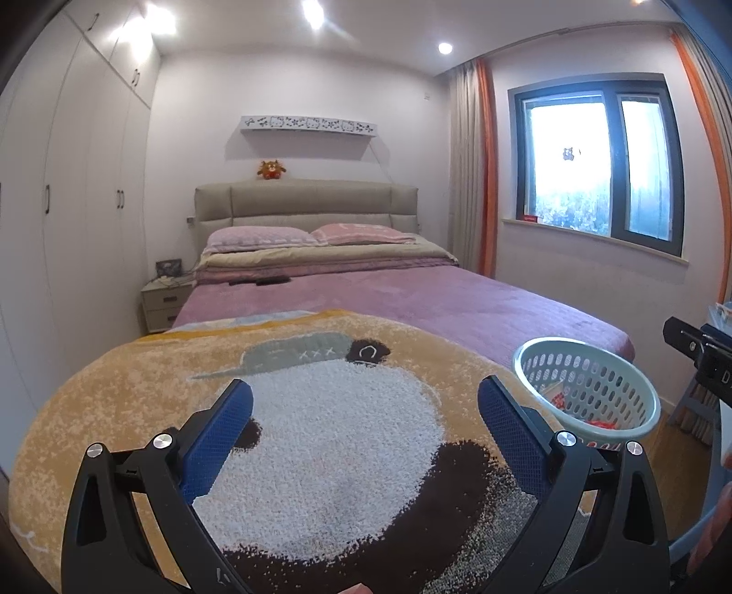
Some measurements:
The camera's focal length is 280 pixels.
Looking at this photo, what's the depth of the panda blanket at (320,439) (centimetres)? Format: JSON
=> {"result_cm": 21.0}
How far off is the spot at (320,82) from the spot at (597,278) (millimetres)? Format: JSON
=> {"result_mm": 2726}
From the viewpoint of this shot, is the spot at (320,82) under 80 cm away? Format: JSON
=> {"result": false}
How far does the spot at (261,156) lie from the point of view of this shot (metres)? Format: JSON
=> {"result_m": 1.980}
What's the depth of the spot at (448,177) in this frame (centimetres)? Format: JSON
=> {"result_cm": 270.2}
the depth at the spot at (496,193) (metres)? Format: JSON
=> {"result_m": 2.193}
